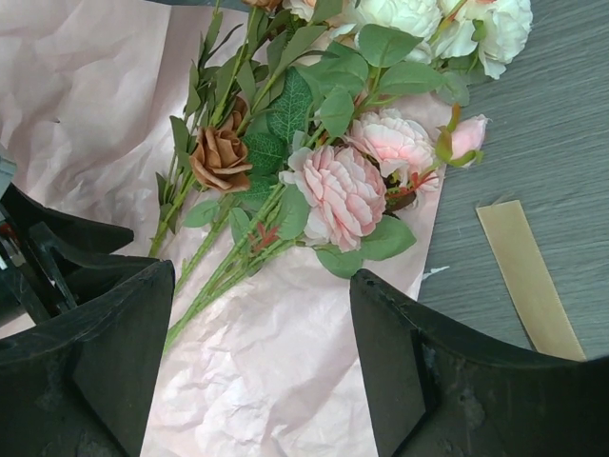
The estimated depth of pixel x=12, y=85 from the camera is 27.9 cm.
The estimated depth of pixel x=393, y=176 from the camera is 27.6 cm.
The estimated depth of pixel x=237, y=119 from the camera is 29.9 cm.
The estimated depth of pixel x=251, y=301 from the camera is 34.2 cm.
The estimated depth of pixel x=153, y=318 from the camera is 12.3 cm.
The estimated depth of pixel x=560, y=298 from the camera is 27.7 cm.
